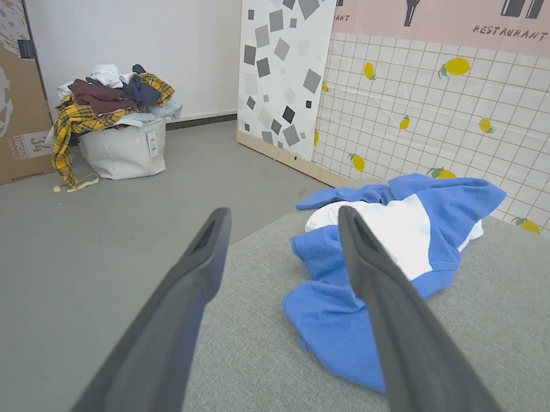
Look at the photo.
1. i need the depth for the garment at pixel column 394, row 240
31.0 cm.
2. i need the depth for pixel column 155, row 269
84.4 cm.
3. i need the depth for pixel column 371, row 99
105.0 cm.
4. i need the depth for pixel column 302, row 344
24.9 cm.
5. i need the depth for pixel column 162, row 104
120.3 cm.
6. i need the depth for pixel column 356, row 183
119.1 cm.
